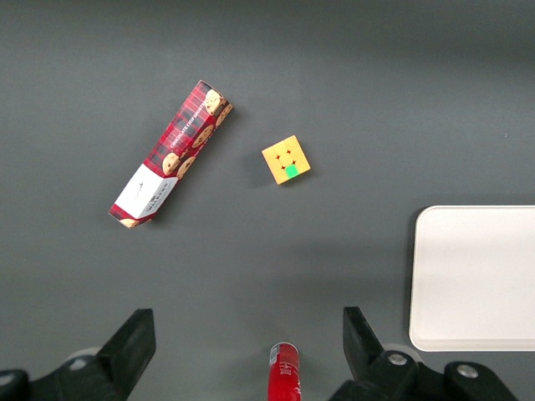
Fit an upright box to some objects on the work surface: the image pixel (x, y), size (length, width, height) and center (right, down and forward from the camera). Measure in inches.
red cookie box: [196, 120]; [9.1, 2.0, 3.5]; [-5.6, -2.6, 19.6] in

